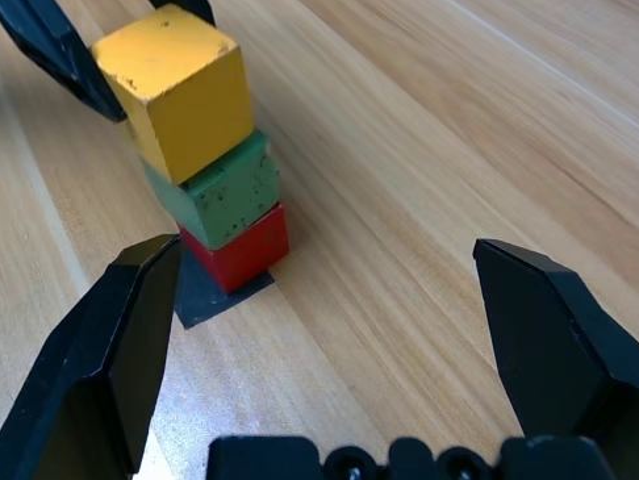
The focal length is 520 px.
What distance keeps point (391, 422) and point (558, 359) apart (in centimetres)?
13.3

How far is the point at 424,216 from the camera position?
278 mm

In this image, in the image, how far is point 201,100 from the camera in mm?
171

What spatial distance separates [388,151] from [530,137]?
83 mm

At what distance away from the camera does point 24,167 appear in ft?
1.003

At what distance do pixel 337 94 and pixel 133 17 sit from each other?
0.177 metres

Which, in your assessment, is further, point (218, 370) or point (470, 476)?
point (218, 370)

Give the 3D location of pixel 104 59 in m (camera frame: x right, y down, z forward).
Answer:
(-0.073, -0.061, 0.170)

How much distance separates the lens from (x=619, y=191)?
0.283 metres

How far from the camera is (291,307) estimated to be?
9.85 inches

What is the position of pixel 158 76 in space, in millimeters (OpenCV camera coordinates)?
(-52, -52, 162)

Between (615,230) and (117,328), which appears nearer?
(117,328)

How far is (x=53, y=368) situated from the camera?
7.8 centimetres

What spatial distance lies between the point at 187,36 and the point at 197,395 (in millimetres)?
149

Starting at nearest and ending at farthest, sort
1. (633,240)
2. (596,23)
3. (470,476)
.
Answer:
1. (470,476)
2. (633,240)
3. (596,23)

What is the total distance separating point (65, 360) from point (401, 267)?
7.80 inches

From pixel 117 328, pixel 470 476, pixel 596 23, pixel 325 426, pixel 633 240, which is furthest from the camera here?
pixel 596 23

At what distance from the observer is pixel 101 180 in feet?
0.976

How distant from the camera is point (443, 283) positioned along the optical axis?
25.5 cm

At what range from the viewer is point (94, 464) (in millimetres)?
82

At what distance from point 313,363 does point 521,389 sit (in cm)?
13.4

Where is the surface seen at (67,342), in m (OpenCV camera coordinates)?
(-0.042, 0.017, 0.083)

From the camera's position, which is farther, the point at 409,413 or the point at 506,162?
the point at 506,162
